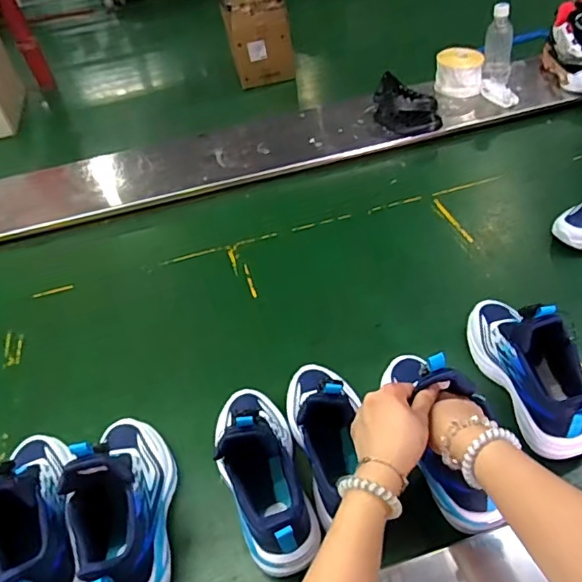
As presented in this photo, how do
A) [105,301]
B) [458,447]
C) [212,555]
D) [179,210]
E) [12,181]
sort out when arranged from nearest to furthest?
1. [458,447]
2. [212,555]
3. [105,301]
4. [179,210]
5. [12,181]

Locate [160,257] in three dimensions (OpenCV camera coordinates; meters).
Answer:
(-0.230, -0.057, 0.975)

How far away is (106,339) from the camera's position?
2.805 feet

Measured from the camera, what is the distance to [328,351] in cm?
74.9

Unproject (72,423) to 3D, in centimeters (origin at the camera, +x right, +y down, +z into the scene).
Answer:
(-29.3, 18.1, 73.1)

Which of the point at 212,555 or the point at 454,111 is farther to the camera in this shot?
the point at 454,111

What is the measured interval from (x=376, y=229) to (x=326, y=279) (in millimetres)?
148

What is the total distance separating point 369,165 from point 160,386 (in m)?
0.606

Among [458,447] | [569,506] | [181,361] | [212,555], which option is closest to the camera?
[569,506]

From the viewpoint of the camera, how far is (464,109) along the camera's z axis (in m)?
1.130

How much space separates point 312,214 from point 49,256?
48.9cm

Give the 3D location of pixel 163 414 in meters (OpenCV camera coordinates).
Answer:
(-0.171, 0.170, 0.724)

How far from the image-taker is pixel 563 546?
0.354 m

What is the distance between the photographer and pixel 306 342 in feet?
2.522

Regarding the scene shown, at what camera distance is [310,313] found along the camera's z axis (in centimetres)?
81.7

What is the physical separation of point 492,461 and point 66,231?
934 mm

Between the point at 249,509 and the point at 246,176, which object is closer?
the point at 249,509

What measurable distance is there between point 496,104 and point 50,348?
972mm

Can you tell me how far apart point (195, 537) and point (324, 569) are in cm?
23.8

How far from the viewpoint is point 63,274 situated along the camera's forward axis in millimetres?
974

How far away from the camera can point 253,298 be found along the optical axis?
2.834 ft

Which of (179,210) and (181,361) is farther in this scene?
(179,210)

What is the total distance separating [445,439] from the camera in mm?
474
